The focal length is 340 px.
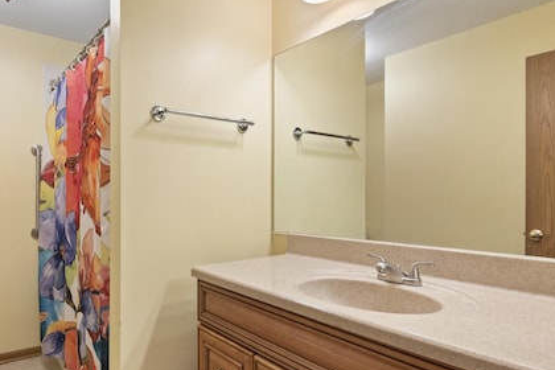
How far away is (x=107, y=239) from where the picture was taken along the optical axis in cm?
136

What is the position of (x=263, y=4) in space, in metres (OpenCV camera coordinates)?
(-0.09, -0.91, 1.79)

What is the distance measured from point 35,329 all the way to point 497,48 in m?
3.01

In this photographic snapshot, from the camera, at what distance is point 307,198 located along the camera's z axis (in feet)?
5.70

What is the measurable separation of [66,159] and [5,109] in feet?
2.62

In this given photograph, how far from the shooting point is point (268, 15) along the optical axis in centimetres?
182

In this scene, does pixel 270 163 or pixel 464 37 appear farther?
pixel 270 163

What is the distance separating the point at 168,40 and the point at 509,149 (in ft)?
4.17

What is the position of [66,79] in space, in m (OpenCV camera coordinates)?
(-1.23, -0.61, 1.84)

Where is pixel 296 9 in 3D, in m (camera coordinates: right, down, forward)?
(0.07, -0.84, 1.73)

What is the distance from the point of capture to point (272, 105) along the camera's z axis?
5.90ft

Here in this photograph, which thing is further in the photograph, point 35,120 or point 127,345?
point 35,120

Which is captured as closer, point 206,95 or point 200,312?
point 200,312

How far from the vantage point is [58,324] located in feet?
6.10

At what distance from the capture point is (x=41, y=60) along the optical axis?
230 cm

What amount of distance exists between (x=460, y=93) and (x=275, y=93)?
2.70ft

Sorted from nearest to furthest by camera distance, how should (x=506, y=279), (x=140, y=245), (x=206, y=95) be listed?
(x=506, y=279), (x=140, y=245), (x=206, y=95)

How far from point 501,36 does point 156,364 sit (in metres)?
1.68

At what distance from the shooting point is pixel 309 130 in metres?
1.76

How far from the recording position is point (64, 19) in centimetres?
213

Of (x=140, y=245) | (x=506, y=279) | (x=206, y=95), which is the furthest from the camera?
(x=206, y=95)

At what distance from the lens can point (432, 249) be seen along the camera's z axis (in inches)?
48.9

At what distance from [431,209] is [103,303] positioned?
137 centimetres
